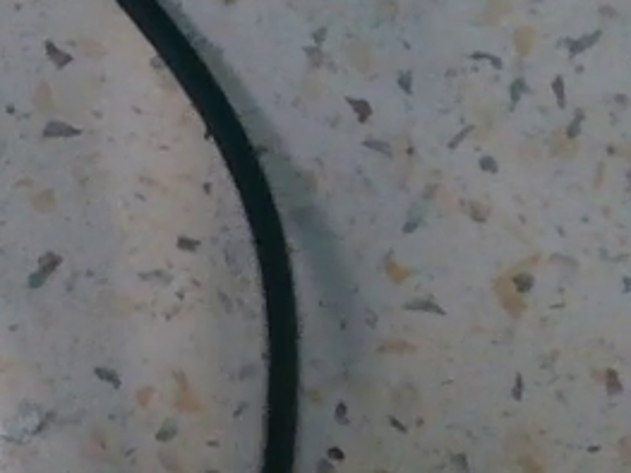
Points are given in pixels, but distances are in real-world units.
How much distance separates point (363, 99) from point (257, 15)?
1.3cm

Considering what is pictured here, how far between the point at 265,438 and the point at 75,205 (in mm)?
30

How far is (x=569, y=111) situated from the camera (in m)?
0.094

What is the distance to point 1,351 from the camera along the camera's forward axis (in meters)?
0.093

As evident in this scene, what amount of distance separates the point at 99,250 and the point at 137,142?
0.011m

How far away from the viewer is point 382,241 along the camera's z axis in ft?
0.307

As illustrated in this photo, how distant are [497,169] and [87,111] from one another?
41 millimetres

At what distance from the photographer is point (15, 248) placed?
0.307 ft

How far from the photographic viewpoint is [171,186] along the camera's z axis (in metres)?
0.094

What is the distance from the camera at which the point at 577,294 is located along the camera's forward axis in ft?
0.307

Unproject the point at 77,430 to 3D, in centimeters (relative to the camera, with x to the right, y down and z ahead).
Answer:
(-2.4, 2.0, 9.3)

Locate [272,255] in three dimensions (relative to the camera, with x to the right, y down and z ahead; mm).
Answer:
(-4, 2, 93)

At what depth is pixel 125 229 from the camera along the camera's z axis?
9.4cm

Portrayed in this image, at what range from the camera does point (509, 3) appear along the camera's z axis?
0.311 ft

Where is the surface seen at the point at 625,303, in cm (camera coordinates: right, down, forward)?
(2.9, 0.7, 9.4)

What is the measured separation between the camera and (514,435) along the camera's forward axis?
3.66 inches
